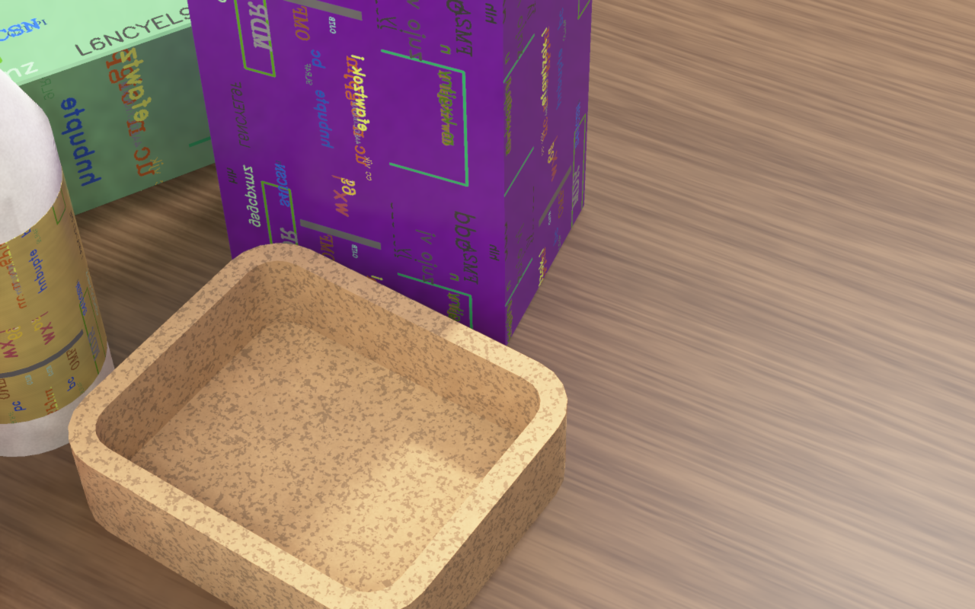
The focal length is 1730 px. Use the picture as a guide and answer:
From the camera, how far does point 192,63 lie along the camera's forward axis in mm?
545

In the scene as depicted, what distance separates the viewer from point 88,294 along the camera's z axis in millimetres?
481

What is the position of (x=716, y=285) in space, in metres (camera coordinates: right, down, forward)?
(0.071, -0.006, 0.537)

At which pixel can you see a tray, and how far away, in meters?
[321,442], 0.493 meters

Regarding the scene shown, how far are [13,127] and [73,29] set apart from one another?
0.113 meters

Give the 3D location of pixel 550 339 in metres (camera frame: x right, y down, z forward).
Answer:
(0.019, 0.011, 0.523)

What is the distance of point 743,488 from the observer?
0.484 meters

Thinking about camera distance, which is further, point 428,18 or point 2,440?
point 2,440

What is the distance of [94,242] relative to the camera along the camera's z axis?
55.4 cm

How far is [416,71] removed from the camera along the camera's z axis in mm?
454

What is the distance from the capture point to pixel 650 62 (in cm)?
61.1

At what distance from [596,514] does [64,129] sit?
0.205 m

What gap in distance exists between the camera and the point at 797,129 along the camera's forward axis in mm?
586

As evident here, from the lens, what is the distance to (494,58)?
0.440 meters

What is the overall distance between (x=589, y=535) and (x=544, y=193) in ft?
0.340

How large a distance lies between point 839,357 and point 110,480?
0.708 feet

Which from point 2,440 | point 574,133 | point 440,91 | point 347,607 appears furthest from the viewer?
point 574,133

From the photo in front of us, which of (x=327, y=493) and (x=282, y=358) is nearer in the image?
(x=327, y=493)
